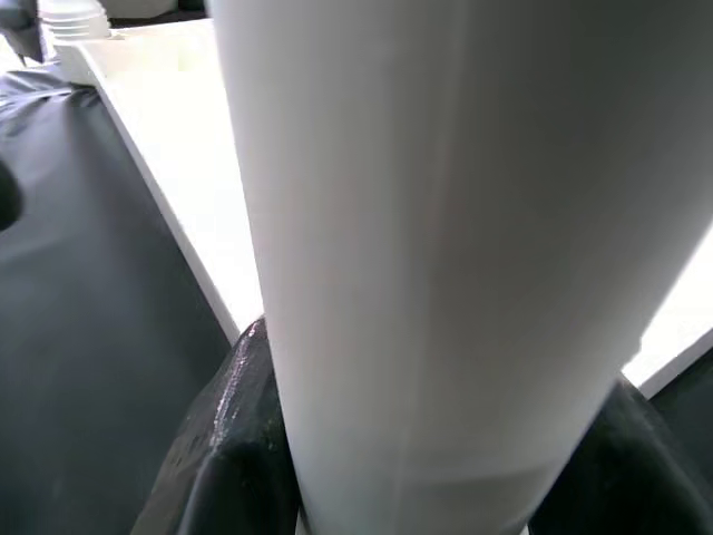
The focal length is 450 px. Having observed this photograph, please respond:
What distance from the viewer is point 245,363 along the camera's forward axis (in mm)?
65

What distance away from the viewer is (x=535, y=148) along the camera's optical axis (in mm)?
40

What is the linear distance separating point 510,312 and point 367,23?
32mm

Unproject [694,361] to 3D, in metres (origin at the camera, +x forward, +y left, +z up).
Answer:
(0.144, -0.109, -0.032)

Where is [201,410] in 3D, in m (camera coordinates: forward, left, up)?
(0.061, 0.021, -0.020)

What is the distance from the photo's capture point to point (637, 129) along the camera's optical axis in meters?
0.04

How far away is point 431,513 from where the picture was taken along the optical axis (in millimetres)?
57

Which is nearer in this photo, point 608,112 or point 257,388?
point 608,112

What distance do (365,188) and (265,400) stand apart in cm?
3.3

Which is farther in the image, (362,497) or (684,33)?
(362,497)

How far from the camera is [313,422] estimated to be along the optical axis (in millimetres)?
57

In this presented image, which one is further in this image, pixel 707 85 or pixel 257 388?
pixel 257 388

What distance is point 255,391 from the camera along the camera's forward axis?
0.202ft

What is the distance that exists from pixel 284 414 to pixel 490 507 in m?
0.03

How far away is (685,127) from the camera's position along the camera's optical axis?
39mm

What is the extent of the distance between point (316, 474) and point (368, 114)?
0.151ft

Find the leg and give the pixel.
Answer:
(423, 222)

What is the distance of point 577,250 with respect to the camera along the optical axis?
0.04m
